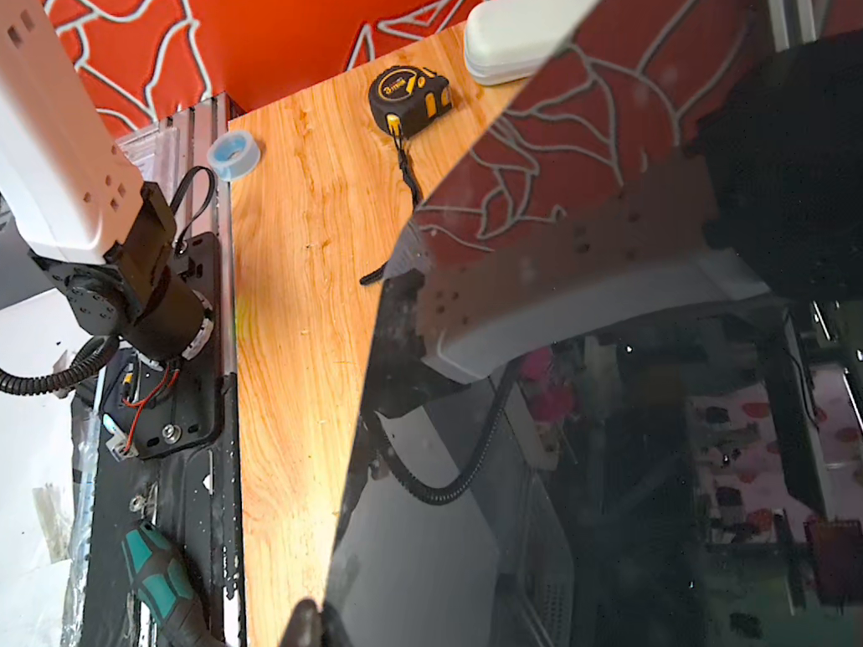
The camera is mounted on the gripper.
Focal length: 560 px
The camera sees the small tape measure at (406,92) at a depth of 50.8cm.
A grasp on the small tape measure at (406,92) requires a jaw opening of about 6.7cm.
